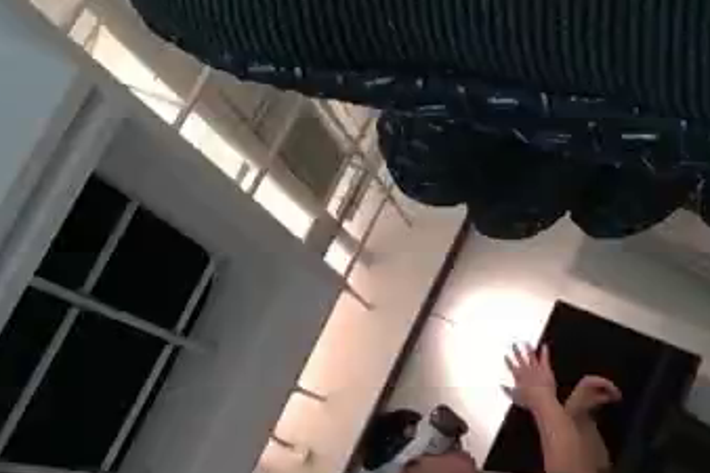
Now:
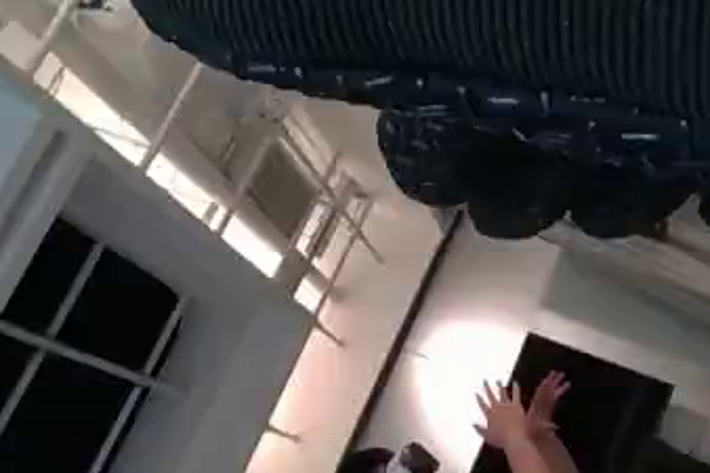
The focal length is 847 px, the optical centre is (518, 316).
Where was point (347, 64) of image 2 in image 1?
on the gripper
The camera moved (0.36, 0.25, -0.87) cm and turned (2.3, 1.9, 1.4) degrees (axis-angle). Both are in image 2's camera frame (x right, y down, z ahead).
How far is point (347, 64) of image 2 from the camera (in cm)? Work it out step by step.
In image 1: it moves with the camera, so can't triangulate
Estimated depth ≈ 8.6 cm
